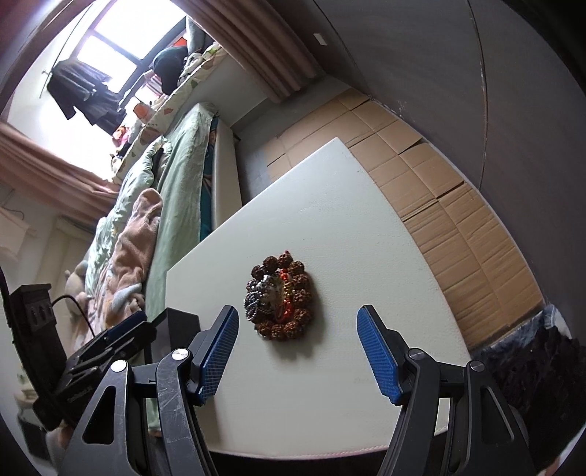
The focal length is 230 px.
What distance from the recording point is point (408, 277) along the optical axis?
0.584 feet

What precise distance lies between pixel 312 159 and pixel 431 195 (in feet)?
1.69

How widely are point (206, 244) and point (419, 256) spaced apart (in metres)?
0.35

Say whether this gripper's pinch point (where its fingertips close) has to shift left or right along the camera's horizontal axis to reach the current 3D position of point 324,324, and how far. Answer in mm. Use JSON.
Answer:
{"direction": "right", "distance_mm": 26}

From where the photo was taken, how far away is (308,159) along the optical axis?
31.2 centimetres

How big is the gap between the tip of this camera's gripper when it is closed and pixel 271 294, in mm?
109

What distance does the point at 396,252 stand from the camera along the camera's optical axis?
7.58 inches

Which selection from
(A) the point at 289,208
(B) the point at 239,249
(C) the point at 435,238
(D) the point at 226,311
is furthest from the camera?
(C) the point at 435,238

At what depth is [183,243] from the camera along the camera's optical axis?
0.56m

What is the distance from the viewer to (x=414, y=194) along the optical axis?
654 mm

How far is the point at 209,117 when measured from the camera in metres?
1.18

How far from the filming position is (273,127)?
1331mm

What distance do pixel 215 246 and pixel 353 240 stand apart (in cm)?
24.4

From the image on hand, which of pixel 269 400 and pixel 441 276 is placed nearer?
pixel 269 400

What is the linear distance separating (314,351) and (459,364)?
13.6 centimetres

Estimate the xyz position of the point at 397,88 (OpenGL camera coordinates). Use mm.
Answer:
(371, 604, -609)

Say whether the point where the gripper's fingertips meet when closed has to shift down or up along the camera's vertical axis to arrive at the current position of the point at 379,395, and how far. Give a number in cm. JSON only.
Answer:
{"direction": "down", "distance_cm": 8.4}

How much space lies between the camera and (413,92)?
52.9cm

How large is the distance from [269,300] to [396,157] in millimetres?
765

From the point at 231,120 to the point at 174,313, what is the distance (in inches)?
66.39

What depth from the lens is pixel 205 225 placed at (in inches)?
27.76

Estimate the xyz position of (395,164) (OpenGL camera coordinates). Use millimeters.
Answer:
(363, 320, -731)

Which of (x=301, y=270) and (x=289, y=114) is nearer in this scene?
(x=301, y=270)

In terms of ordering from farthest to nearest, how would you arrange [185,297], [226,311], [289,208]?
[185,297] > [289,208] > [226,311]

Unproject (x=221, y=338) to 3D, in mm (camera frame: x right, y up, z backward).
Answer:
(-33, -39, -92)

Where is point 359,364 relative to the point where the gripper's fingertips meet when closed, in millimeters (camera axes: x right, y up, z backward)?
(54, -63, -46)
